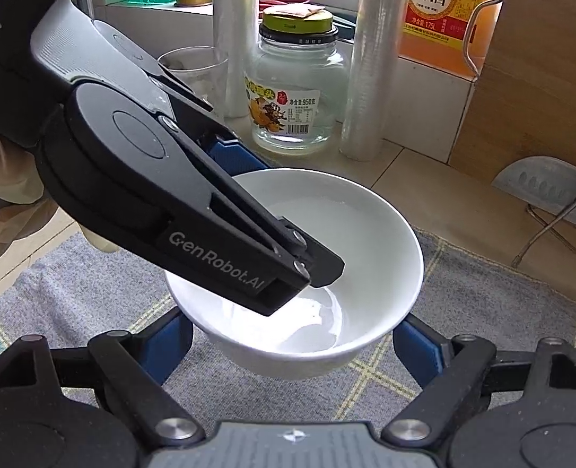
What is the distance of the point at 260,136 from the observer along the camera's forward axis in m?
0.428

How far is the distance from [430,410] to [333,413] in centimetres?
18.2

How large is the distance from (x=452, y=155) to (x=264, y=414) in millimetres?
265

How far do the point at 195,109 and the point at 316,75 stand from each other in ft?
0.793

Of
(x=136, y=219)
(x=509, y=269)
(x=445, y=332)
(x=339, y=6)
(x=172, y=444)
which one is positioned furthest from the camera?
(x=339, y=6)

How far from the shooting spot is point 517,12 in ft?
0.855

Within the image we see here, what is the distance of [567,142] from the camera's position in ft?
0.880

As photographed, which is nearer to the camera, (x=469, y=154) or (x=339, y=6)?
(x=469, y=154)

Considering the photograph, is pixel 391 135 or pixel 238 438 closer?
pixel 238 438

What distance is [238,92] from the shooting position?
0.435 metres

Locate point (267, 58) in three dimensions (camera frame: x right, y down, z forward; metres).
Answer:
(-0.021, -0.175, 0.368)

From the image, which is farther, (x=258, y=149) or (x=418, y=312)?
(x=258, y=149)

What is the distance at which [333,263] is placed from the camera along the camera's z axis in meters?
0.161

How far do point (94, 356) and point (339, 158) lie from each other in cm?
37.5

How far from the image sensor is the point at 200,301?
0.145 meters

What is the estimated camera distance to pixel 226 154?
0.179m

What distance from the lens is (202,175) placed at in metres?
0.103

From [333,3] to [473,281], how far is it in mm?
435

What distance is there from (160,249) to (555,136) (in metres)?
0.327

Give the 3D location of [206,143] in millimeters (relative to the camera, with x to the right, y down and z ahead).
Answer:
(-38, -42, 176)

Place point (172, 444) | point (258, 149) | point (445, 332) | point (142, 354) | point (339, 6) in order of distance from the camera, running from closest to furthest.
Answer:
point (172, 444)
point (142, 354)
point (445, 332)
point (258, 149)
point (339, 6)

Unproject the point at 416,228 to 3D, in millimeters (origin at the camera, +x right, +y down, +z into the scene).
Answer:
(116, -5, 346)

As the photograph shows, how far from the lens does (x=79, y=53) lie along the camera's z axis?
8.9 centimetres
